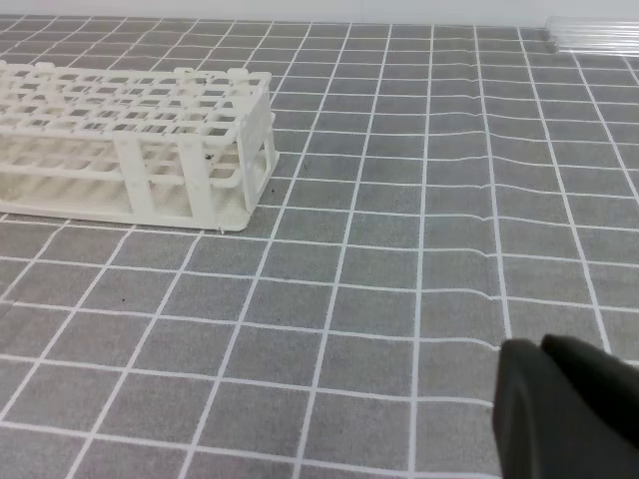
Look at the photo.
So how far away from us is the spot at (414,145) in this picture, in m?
about 0.477 m
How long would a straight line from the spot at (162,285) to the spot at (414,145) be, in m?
about 0.233 m
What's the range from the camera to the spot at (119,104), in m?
about 0.404 m
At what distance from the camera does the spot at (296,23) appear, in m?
about 0.726 m
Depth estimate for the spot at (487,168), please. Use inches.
about 17.5 in
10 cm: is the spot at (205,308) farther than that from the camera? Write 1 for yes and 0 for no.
1
